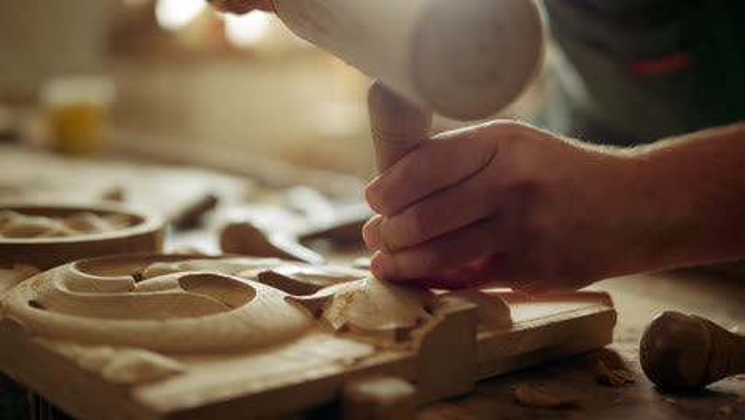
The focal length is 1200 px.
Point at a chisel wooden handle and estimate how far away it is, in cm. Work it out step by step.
Location: (395, 124)
Endpoints: (379, 81), (401, 156)
Span in pixels = sqrt((401 - 379)^2 + (156 - 81)^2) = 78 px
Actual span: about 3.2 cm
Distance = focal length * actual span / span in pixels = 1200 * 3.2 / 78 = 49.2 cm
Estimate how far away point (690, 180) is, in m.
0.505
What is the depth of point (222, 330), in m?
0.452
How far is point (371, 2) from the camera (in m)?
0.429
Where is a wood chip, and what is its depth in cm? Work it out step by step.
Location: (542, 398)
Endpoints: (513, 392), (578, 406)
Span in pixels = sqrt((578 - 513)^2 + (406 - 392)^2) = 66 px
Actual span: about 2.6 cm
Distance = focal length * actual span / span in pixels = 1200 * 2.6 / 66 = 47.3 cm
